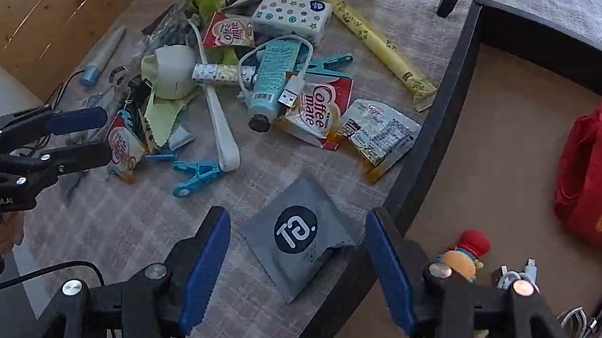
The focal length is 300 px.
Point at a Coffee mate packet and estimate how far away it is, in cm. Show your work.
Position in the image: (313, 120)
Endpoints: (305, 141), (321, 75)
Apparent size = √((321 − 305)² + (141 − 75)²) = 68 px
Physical size ≈ 6.0 cm
Distance = focal length × physical size ÷ apparent size = 300 × 6.0 ÷ 68 = 26.5 cm
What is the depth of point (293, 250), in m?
0.212
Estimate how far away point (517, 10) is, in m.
0.195
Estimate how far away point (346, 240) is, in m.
0.197
